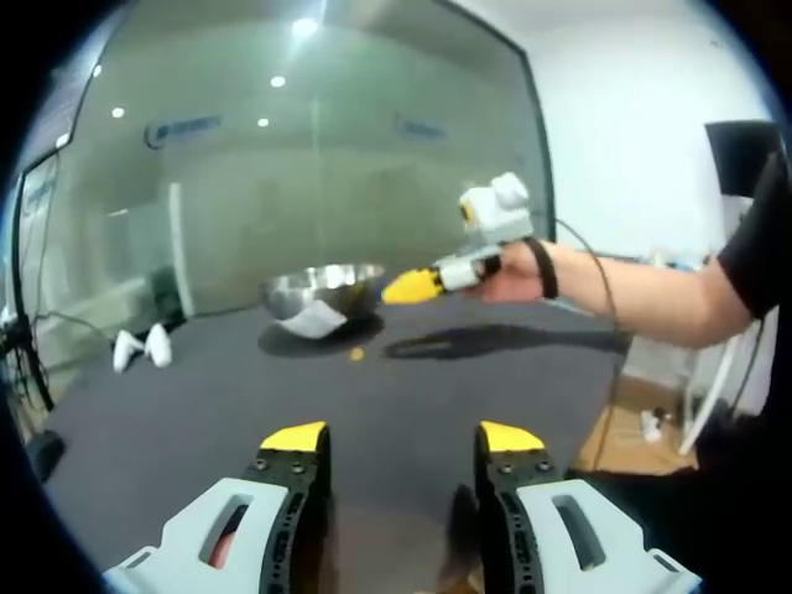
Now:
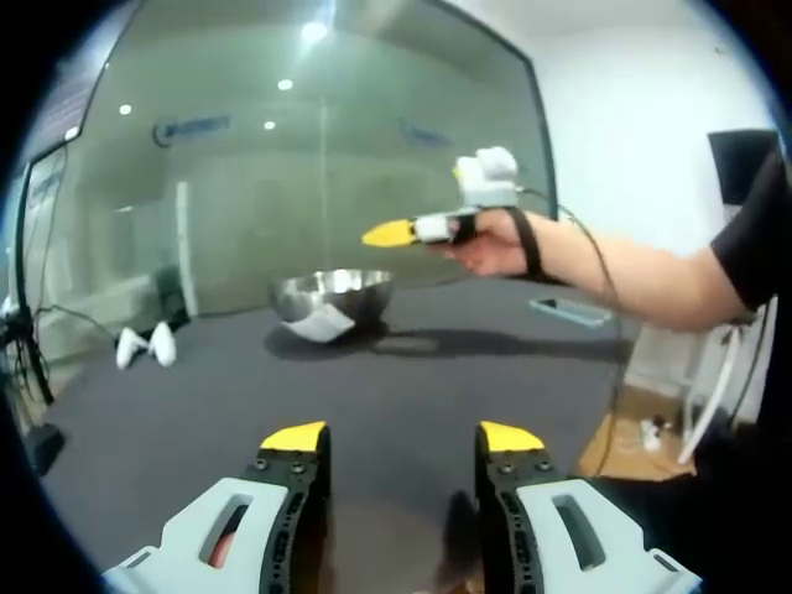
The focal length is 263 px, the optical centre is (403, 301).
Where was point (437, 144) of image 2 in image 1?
[433, 136]
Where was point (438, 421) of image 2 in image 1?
[434, 419]
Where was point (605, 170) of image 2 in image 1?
[602, 162]
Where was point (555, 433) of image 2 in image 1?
[554, 431]
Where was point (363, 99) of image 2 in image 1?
[356, 94]
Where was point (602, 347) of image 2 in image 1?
[600, 340]
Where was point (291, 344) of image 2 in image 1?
[284, 342]
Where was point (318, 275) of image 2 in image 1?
[310, 271]
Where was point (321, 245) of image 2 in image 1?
[316, 241]
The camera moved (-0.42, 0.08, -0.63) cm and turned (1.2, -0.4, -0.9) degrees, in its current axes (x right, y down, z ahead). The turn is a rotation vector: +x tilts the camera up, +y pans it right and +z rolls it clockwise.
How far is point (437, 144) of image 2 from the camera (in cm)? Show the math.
Match in image 1: (433, 136)
Lens distortion: too large to triangulate
Estimated depth: about 85.0 cm
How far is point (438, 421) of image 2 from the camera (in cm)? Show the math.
Match in image 1: (434, 419)
Lens distortion: too large to triangulate
Estimated depth: about 20.3 cm
